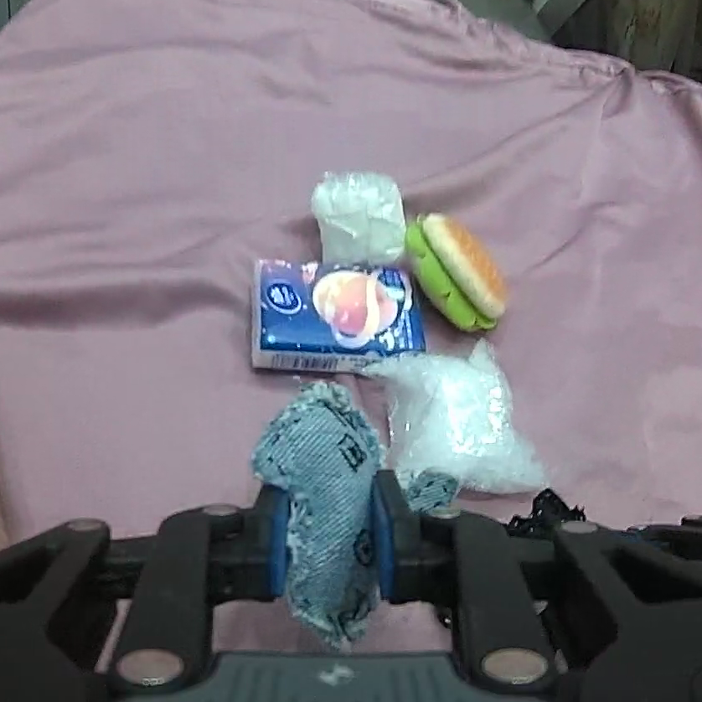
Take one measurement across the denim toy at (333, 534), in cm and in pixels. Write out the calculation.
True size ≈ 6.3 cm
Opposite edges: (301, 390), (356, 636)
Apparent size = √((356 - 301)² + (636 - 390)²) = 252 px
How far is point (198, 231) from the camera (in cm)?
30.7
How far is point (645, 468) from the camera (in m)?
0.270
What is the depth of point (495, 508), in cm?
24.5
